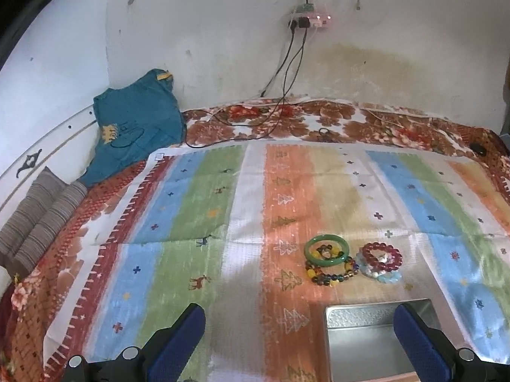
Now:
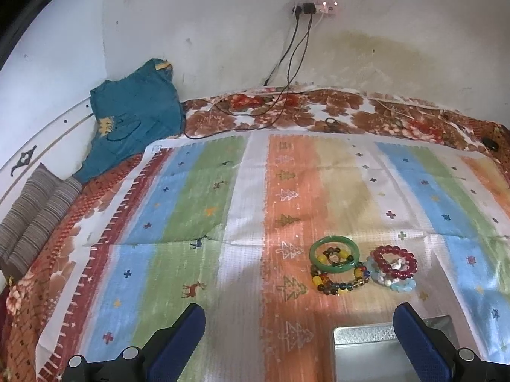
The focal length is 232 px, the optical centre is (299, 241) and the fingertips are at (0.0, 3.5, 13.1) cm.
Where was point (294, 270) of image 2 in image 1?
[291, 265]
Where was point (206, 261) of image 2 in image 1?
[211, 257]
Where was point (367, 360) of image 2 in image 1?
[357, 342]
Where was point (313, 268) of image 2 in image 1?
[307, 262]
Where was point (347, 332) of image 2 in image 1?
[339, 317]
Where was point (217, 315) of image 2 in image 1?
[221, 304]
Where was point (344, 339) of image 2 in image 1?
[336, 323]
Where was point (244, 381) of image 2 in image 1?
[246, 360]
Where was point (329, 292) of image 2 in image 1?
[322, 283]
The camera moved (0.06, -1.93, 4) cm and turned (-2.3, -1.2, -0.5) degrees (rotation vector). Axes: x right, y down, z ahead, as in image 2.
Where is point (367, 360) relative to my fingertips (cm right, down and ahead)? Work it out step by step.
Match in image 1: (357, 342)
Lens distortion: too large to triangulate
Depth ≈ 24.0 cm
Right of the camera ≈ 8.0 cm
Down from the camera ≈ 14.0 cm
From the fingertips = (right, down, depth) - fingertips = (8.0, 14.0, 24.0) - (0.0, 3.5, 13.1) = (8.0, 10.5, 10.9) cm
Between the fingers? no
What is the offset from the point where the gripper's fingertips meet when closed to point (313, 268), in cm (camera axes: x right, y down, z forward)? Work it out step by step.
Match in image 1: (307, 262)
Lens distortion: small
Without the rotation = (307, 262) rotated by (2.3, 1.2, 0.5) degrees = (312, 253)
Parallax in y = 253 - 268 = -15 px
Pixels from centre = 253 - 241 = 12 px
Depth = (focal length · move down - pixels from centre · move ahead) / parallax = (232 · (-1.93) - 12 · 4) / (-15) = (-447.76 - 48) / (-15) = -495.76 / (-15) = 33.1 cm
Right of the camera = (x - centre x) · depth / focal length = (313 - 299) · 33.1 / 232 = 2.0 cm
Down from the camera = (y - centre y) · depth / focal length = (268 - 241) · 33.1 / 232 = 3.9 cm
From the fingertips = (right, down, depth) - fingertips = (2.0, 3.9, 33.1) - (0.0, 3.5, 13.1) = (2.0, 0.4, 20.0) cm
Between the fingers? no
